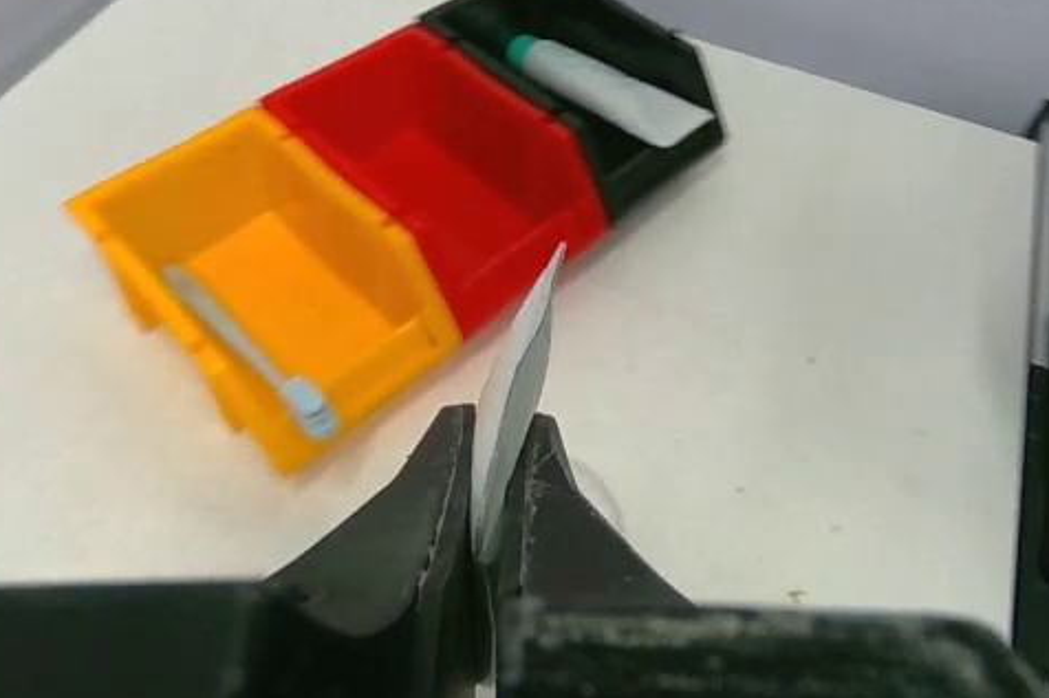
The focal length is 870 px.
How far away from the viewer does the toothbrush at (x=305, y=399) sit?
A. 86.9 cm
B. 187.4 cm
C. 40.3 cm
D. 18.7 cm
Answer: C
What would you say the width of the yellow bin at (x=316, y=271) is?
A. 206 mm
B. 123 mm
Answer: B
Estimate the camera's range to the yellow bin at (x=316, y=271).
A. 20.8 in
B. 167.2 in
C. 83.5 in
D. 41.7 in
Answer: A
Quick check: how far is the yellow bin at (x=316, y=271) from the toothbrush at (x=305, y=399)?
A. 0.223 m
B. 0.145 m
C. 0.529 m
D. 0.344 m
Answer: B
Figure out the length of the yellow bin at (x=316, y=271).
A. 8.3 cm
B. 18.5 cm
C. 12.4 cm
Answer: B
